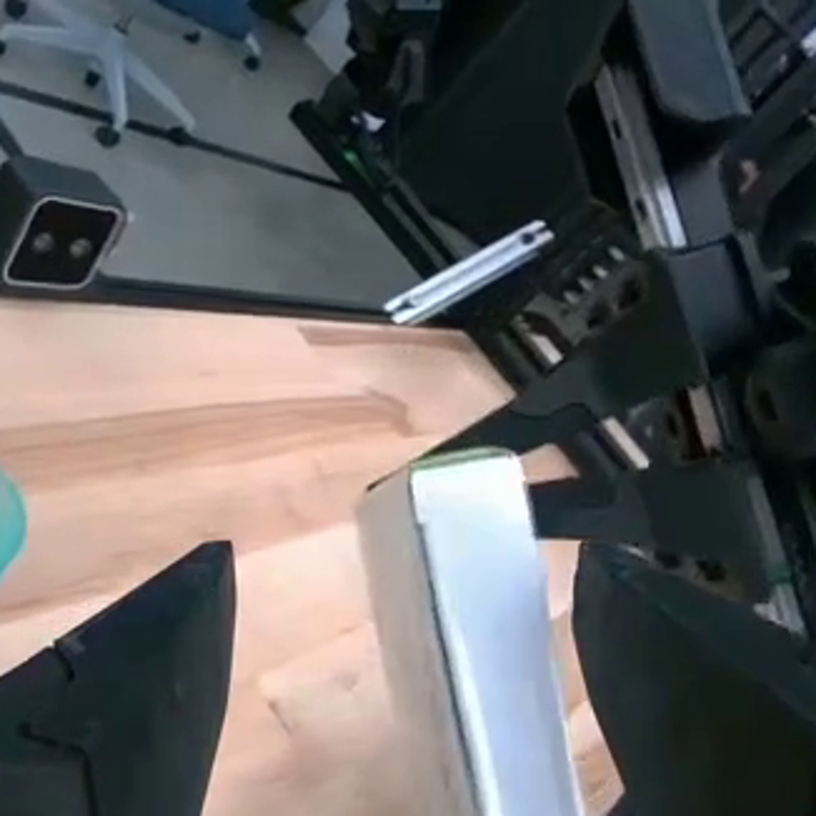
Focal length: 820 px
### Is 3 cm more than the distance from the fingertips to the box at pixel (486, 664)? (yes/no)
yes

